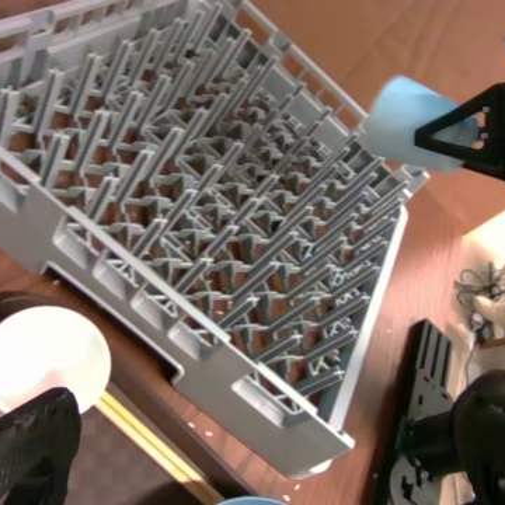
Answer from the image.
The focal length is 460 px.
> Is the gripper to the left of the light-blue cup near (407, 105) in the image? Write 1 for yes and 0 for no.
1
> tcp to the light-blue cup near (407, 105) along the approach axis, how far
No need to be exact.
35 cm
